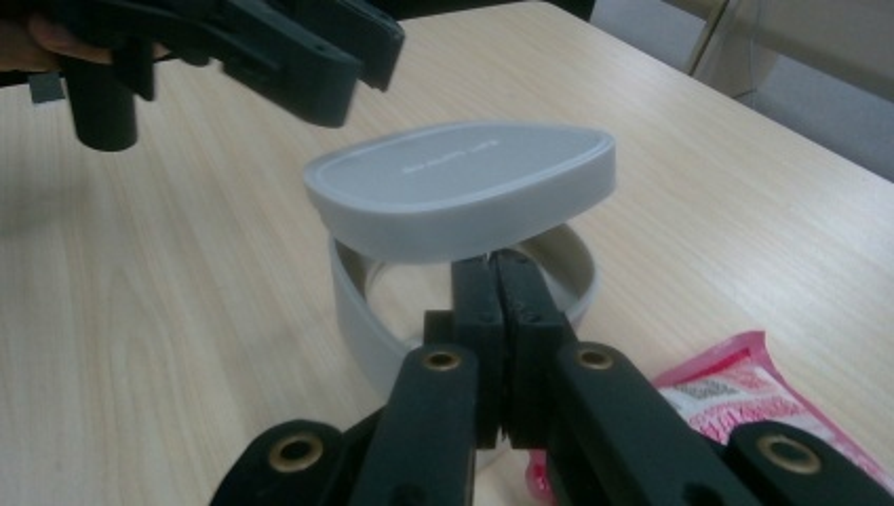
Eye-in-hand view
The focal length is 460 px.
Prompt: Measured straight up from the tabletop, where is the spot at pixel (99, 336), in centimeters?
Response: Measured up from the tabletop, the spot at pixel (99, 336) is at 0.0 cm.

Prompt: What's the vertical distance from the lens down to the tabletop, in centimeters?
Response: The camera is 20.7 cm above the tabletop.

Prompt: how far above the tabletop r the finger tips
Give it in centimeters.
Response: The tool tip's height over the tabletop is 12.0 cm.

